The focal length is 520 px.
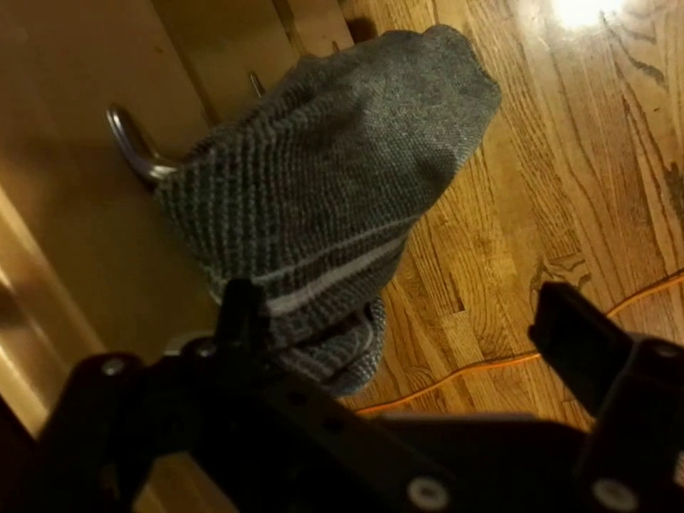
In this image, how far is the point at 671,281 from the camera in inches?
40.93

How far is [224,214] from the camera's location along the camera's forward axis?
0.166m

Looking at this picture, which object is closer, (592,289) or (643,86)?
(643,86)

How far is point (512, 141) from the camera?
1007 millimetres

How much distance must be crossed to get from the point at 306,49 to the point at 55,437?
55.2 cm

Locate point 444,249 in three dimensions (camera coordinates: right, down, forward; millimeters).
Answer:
(215, -16, 1124)

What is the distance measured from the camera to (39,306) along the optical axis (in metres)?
0.124

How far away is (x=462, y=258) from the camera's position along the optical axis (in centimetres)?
111.9

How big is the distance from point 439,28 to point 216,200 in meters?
0.407

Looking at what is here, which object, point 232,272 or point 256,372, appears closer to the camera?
point 256,372

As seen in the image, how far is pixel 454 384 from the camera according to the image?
1235 mm

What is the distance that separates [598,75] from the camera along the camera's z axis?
3.054 feet

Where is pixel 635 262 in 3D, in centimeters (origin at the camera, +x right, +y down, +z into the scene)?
(55.1, 1.2, 103.7)

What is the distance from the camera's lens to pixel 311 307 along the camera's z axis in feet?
0.574

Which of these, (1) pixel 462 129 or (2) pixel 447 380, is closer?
(1) pixel 462 129

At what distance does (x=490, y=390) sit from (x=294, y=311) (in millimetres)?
1143

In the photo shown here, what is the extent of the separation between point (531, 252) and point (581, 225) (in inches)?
3.95
